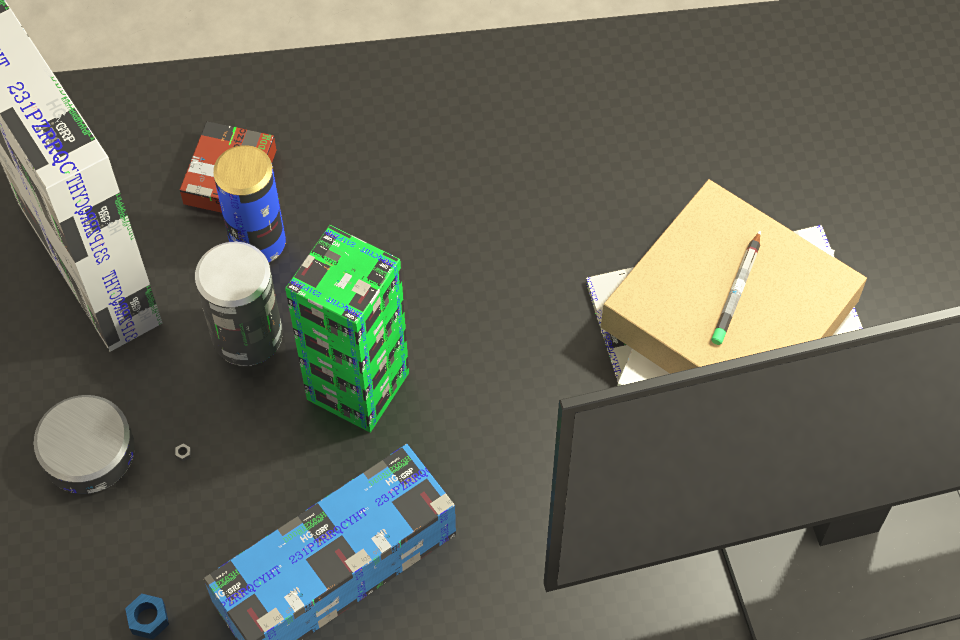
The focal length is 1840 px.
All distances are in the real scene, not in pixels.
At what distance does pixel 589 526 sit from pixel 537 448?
27.9 centimetres

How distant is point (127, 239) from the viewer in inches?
62.15

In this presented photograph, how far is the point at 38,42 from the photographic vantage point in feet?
9.758

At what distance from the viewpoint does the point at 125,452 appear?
1.627 metres

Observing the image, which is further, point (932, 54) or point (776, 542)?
point (932, 54)

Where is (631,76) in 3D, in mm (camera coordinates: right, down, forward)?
(153, -246, 1854)

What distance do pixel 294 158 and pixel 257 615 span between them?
0.499 m

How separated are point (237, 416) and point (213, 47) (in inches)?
55.60

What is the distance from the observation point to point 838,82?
6.072ft

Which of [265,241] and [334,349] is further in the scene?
[265,241]

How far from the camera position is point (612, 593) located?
5.237ft

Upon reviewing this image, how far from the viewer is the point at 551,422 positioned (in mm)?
1673

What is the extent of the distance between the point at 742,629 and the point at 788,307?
0.289m

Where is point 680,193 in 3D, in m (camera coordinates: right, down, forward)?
(0.195, -0.123, 1.789)

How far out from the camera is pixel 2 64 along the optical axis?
1.513 meters

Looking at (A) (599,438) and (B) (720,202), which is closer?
(A) (599,438)

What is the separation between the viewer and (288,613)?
1.514 metres
